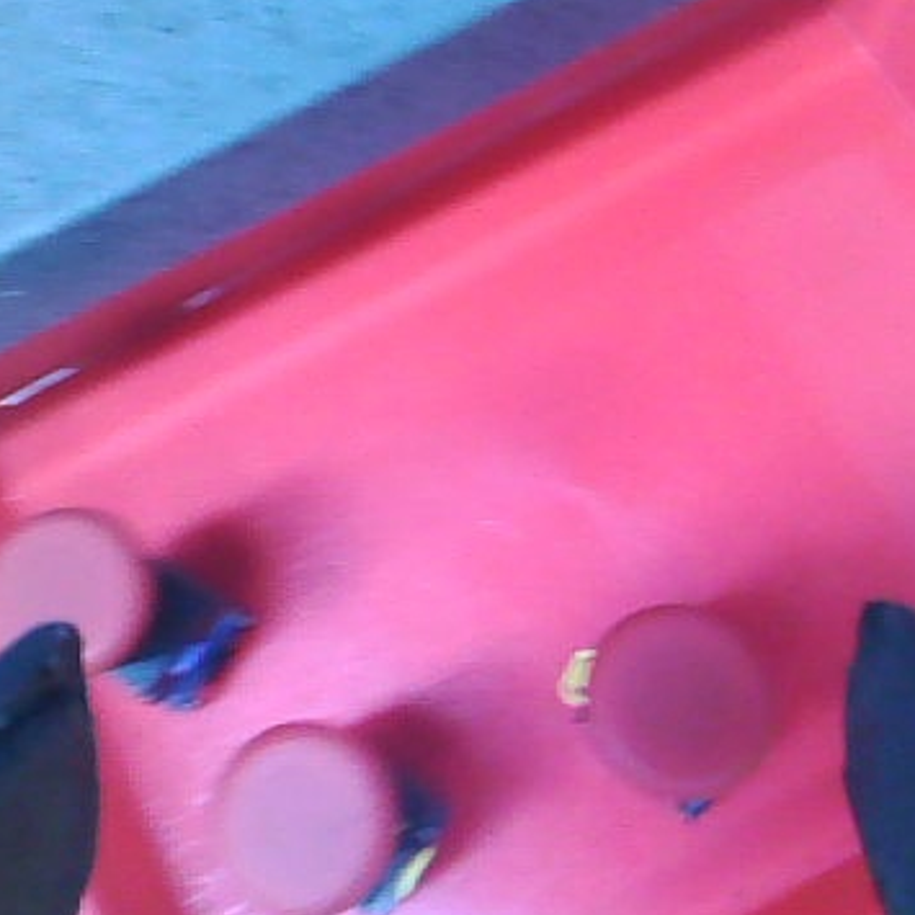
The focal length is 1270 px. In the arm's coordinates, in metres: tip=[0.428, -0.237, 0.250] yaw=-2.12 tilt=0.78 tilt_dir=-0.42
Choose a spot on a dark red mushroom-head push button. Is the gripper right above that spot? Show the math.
Dark red mushroom-head push button: pixel (668, 689)
Where the gripper would land: (609, 844)
Error right in the image ≈ 0.017 m
Error up in the image ≈ 0.023 m
Image right, in the arm's axes = (cos(yaw), sin(yaw)) = (cos(-2.12), sin(-2.12)) = (-0.522, -0.853)
Image up, in the arm's axes = (-sin(yaw), cos(yaw)) = (0.853, -0.522)
Move = error right × image right + error up × image up = 0.017 × (-0.522, -0.853) + 0.023 × (0.853, -0.522) = (0.011, -0.027) m
New position = tip + move = (0.428, -0.237) + (0.011, -0.027) = (0.439, -0.264) m
Length of the move = √(0.011² + (-0.027)²) = 0.029 m
Lined up (within 0.02 m)? 0.029 ≥ 0.02, so no
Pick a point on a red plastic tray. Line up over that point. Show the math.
Red plastic tray: pixel (789, 318)
Where the gripper would land: (609, 844)
Error right in the image ≈ 0.060 m
Error up in the image ≈ 0.135 m
Image right, in the arm's axes = (cos(yaw), sin(yaw)) = (cos(-2.12), sin(-2.12)) = (-0.522, -0.853)
Image up, in the arm's axes = (-sin(yaw), cos(yaw)) = (0.853, -0.522)
Move = error right × image right + error up × image up = 0.060 × (-0.522, -0.853) + 0.135 × (0.853, -0.522) = (0.084, -0.122) m
New position = tip + move = (0.428, -0.237) + (0.084, -0.122) = (0.512, -0.359) m
Length of the move = √(0.084² + (-0.122)²) = 0.148 m
Lined up before the move (within 0.02 m)? 0.148 ≥ 0.02, so no
